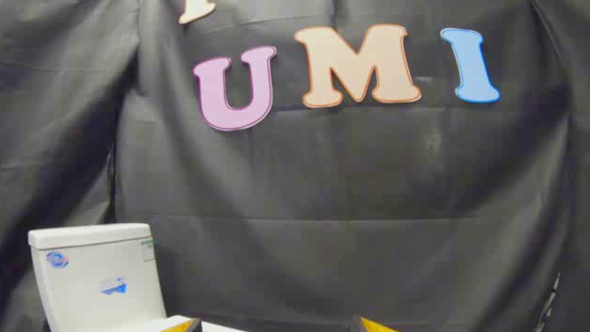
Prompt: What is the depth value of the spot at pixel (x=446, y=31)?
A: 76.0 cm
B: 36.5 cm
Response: A

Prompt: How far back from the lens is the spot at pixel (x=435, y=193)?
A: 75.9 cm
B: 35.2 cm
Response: A

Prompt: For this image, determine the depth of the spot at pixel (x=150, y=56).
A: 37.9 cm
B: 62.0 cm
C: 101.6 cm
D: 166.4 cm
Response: C

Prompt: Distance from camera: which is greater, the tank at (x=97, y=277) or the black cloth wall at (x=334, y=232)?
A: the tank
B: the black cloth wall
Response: B

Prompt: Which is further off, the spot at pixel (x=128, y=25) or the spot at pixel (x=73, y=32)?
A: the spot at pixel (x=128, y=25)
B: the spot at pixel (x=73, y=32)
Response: A

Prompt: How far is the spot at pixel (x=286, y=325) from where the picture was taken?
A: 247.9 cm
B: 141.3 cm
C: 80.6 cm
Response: C

